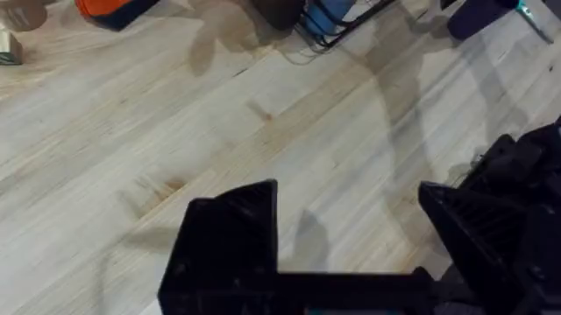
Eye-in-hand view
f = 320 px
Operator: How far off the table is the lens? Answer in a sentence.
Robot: It's 448 mm up.
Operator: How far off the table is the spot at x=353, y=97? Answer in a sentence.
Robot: Its height is 0 mm.
